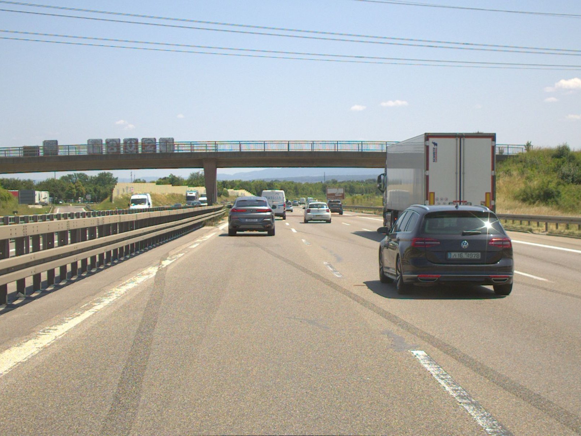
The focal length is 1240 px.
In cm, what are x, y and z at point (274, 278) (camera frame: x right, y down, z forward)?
(-30, 112, 2310)

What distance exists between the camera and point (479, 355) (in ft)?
39.4

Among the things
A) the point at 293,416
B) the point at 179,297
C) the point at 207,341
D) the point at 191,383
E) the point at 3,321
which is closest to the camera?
the point at 293,416

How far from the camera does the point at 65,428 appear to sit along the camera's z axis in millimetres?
8123

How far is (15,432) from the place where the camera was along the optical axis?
8.07 meters

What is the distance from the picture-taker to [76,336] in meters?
13.4

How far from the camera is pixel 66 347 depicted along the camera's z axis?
12.4 metres

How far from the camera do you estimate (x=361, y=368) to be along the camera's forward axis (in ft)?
36.1

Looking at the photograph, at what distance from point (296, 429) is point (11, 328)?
6.90 m

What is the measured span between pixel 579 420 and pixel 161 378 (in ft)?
11.7

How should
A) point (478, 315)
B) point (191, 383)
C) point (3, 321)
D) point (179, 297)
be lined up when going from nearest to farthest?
point (191, 383)
point (3, 321)
point (478, 315)
point (179, 297)

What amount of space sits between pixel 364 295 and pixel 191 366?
833 cm

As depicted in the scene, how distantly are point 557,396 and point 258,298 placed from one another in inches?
373

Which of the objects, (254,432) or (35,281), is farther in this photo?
(35,281)

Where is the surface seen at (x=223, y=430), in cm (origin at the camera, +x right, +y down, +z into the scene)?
(-43, 138, 811)

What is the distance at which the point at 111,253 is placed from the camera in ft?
92.1

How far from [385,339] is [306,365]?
7.49 ft

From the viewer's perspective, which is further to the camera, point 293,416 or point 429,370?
point 429,370

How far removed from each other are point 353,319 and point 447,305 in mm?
2523

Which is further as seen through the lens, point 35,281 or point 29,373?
point 35,281

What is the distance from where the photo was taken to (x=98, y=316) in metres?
15.8

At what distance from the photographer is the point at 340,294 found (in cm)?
1942

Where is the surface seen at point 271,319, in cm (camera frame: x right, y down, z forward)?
(-23, 125, 1546)
